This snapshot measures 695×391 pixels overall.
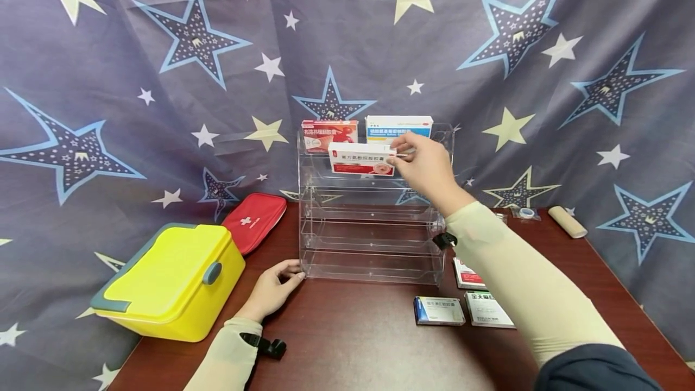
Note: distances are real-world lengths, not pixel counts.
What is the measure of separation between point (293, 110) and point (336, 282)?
1.560 feet

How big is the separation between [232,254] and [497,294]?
0.513 meters

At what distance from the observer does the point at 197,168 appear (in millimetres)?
665

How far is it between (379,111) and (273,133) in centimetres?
29.6

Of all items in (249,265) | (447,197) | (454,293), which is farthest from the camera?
(249,265)

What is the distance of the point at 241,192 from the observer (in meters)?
0.836

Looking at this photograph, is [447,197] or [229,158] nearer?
[447,197]

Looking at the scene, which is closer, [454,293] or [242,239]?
[454,293]

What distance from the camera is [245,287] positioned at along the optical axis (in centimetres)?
60.6

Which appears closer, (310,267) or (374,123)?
(374,123)

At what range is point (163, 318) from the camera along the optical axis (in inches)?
17.00

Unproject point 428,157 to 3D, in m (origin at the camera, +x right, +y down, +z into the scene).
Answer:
(0.121, -0.068, 0.424)

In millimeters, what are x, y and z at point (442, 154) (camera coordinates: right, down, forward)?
(143, -73, 426)

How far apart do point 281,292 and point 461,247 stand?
36.5cm

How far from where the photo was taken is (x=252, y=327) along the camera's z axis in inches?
18.80

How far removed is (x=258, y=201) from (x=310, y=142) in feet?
1.148

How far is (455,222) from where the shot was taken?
0.394 metres

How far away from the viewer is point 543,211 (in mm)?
746

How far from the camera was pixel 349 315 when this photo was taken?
54.8 cm

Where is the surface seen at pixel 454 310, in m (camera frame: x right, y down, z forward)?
(0.199, 0.251, 0.517)

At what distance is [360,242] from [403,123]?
14.55 inches

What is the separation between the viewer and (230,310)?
0.567 meters

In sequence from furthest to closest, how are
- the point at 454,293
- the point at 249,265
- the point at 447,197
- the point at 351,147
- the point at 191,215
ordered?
the point at 191,215
the point at 249,265
the point at 454,293
the point at 351,147
the point at 447,197
